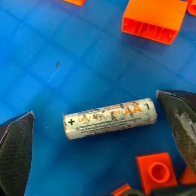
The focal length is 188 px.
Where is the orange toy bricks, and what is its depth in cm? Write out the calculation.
Position in the image: (151, 16)
Edges: (126, 8), (181, 23)
Size in the image = √((181 − 126)² + (23 − 8)²) = 57 px
Actual size ≈ 3.1 cm
Depth = focal length × actual size ÷ size in the image = 188 × 3.1 ÷ 57 = 10.2 cm
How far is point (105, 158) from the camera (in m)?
0.105
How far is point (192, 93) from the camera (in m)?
0.080
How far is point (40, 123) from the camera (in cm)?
11.7
